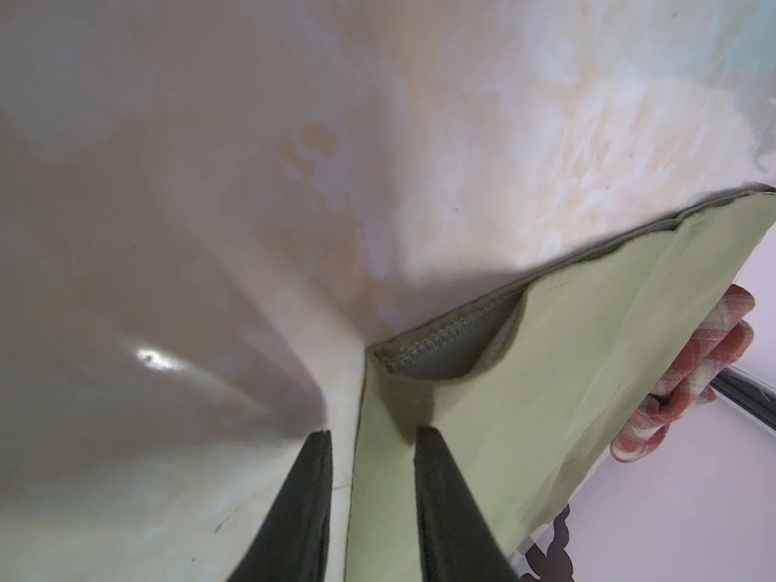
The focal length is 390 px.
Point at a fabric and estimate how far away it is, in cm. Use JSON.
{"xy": [719, 340], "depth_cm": 48.3}
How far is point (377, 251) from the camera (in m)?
0.08
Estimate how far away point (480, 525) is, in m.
0.07
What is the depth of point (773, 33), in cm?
16.1
